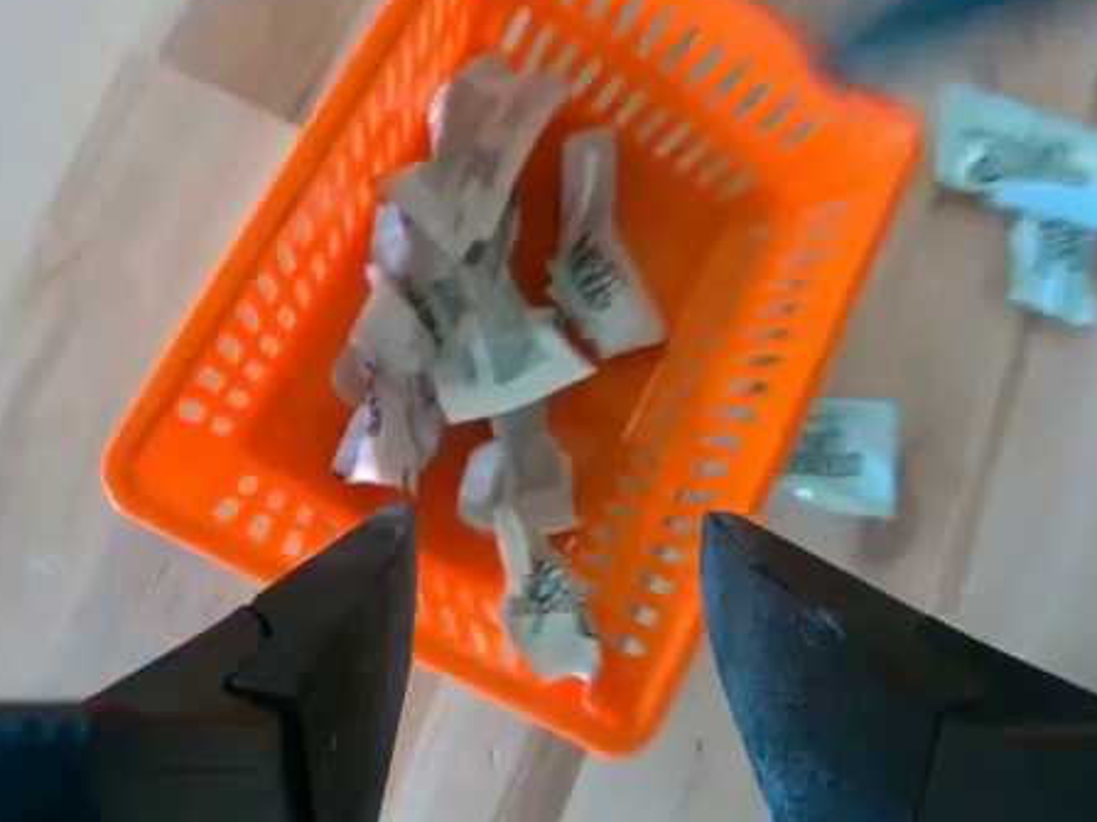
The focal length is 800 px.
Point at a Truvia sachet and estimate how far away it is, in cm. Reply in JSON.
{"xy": [840, 477], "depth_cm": 22.8}
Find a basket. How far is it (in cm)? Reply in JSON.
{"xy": [764, 153], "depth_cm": 20.1}
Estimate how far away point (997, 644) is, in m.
0.242
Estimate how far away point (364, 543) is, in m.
0.095
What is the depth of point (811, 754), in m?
0.082
